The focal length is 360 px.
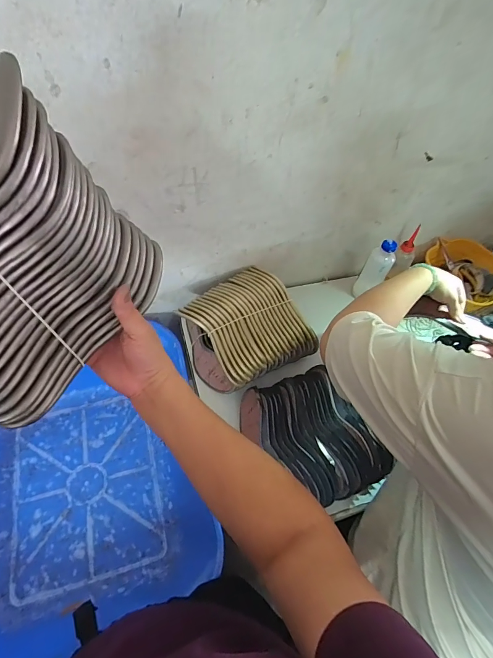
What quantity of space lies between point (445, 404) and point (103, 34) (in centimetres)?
58.0

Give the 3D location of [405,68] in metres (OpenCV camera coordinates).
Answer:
(0.258, -0.421, 0.583)

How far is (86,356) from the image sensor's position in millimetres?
353

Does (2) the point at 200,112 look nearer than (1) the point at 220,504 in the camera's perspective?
No

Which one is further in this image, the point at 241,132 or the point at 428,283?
the point at 428,283

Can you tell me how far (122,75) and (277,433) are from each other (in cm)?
59.3

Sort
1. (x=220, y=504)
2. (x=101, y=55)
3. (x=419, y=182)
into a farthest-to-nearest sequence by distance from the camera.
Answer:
(x=419, y=182), (x=101, y=55), (x=220, y=504)

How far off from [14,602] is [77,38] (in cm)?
92.1

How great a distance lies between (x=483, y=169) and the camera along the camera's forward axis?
32.37 inches

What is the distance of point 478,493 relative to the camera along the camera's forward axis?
0.36 meters

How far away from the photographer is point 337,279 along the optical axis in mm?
991

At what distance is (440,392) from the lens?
1.220ft

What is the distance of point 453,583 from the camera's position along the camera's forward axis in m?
0.47

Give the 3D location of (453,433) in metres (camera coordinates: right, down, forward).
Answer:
(0.209, 0.106, 0.364)

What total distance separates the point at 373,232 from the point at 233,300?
1.330 ft

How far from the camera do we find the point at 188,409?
384mm

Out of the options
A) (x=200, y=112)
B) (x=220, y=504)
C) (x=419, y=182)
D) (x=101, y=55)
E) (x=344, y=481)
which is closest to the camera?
(x=220, y=504)

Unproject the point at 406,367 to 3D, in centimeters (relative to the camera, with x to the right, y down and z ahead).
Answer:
(18.2, 4.4, 40.8)

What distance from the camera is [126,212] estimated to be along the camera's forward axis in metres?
0.63

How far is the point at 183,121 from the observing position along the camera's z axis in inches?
21.38

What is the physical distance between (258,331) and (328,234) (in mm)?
316

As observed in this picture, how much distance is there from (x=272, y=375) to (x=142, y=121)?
0.52 meters

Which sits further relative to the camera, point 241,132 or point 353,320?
point 241,132
